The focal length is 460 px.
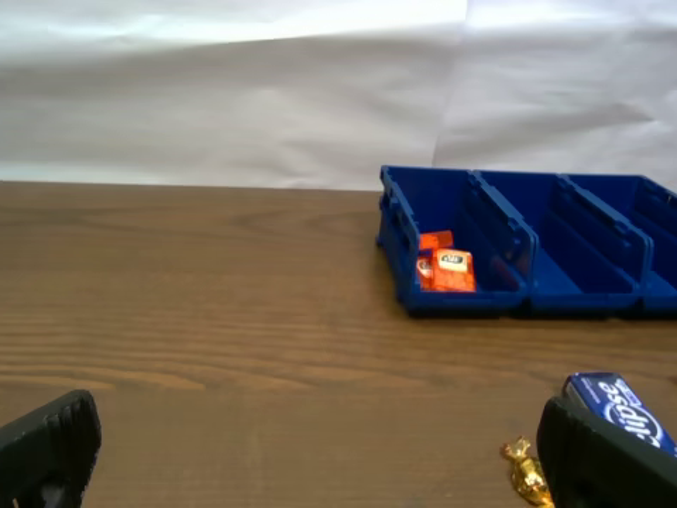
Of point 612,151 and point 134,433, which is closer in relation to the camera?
point 134,433

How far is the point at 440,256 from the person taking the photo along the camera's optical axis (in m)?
0.426

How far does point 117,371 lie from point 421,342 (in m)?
0.234

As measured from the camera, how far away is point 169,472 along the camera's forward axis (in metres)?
0.259

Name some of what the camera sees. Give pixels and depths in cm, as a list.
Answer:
- tray [399,242]: 41.9 cm
- orange candies [444,265]: 41.8 cm

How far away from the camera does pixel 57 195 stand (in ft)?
1.793

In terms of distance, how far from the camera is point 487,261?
1.434ft

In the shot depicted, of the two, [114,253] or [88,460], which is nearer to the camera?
[88,460]

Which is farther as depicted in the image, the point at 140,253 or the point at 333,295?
the point at 140,253

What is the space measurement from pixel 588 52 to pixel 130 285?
0.578m

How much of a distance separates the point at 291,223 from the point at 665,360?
376mm

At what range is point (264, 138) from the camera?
578mm

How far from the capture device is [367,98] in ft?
1.851

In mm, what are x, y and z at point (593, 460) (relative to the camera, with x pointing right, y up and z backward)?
(41, -33, -76)

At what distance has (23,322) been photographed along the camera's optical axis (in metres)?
0.352

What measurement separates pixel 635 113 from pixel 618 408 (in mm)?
463

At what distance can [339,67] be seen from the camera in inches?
21.34

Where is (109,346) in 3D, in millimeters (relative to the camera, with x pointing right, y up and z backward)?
(-176, -71, -339)
